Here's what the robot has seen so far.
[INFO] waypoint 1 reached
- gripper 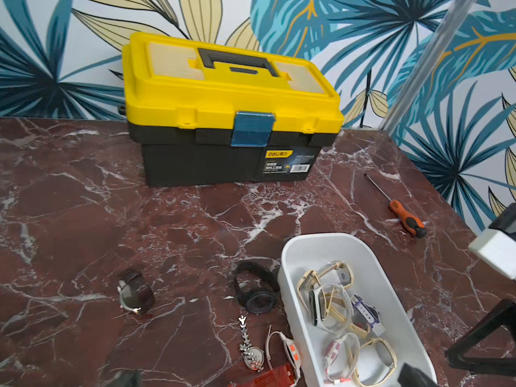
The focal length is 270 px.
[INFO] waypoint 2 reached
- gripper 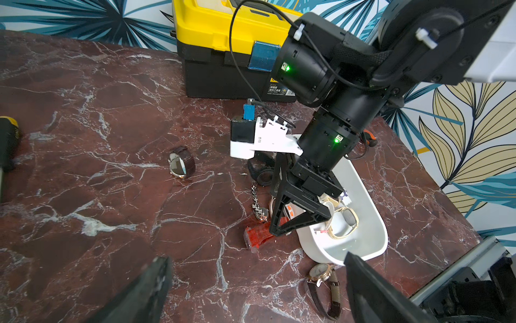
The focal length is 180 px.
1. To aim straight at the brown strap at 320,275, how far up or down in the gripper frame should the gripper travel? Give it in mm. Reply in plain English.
Target offset 194 millimeters down.
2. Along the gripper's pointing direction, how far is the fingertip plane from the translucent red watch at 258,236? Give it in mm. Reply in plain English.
It's 138 millimeters.
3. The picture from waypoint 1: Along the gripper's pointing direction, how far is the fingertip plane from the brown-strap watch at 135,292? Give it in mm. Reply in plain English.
Approximately 178 millimeters.
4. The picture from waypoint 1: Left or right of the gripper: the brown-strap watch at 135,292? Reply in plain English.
Left, I think.
